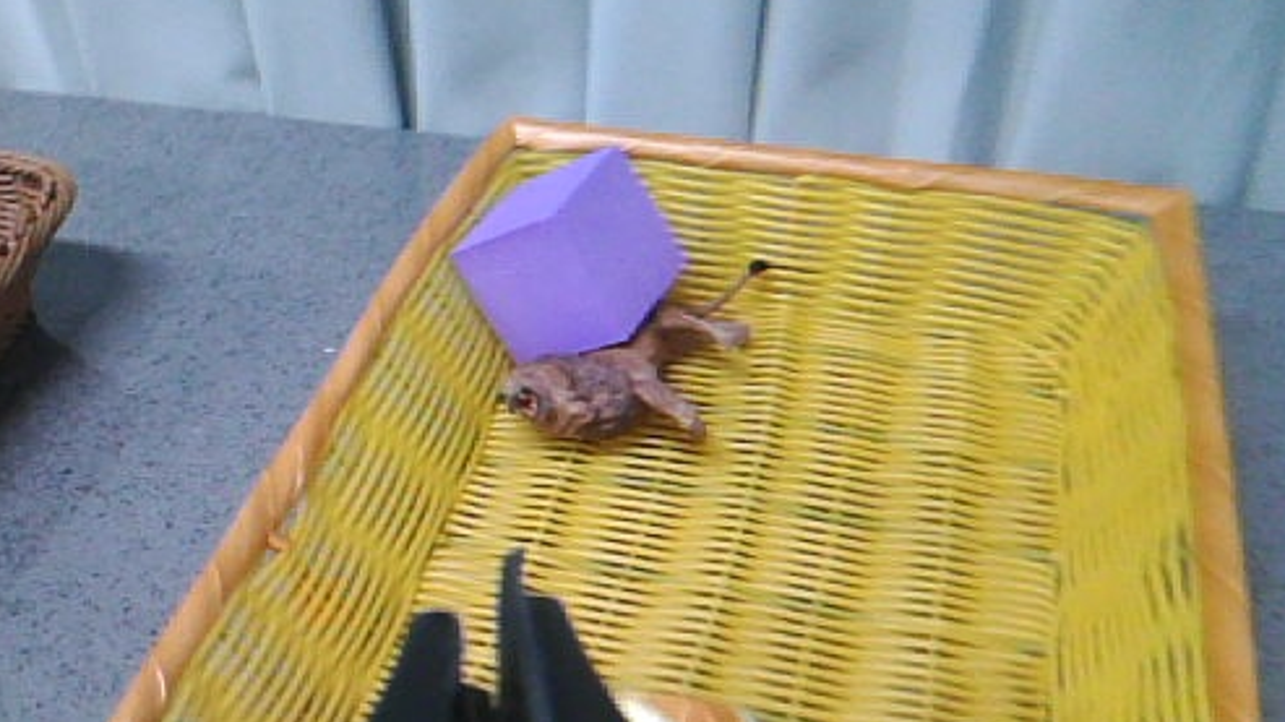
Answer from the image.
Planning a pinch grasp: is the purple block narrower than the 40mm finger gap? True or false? false
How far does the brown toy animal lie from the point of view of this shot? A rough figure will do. 484mm
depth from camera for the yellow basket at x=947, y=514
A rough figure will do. 470mm
